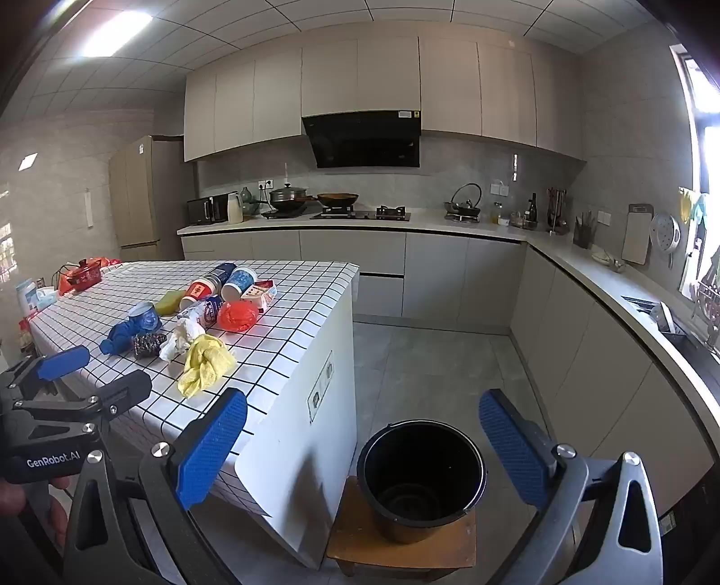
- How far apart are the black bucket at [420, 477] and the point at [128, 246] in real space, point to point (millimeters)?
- 3221 millimeters
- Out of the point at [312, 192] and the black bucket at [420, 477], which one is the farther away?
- the point at [312, 192]
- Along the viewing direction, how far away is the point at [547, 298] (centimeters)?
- 133.4 centimeters
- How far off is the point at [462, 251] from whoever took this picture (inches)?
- 70.0 inches
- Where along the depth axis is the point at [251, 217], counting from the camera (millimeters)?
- 2211 millimeters
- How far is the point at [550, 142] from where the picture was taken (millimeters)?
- 1405 millimeters
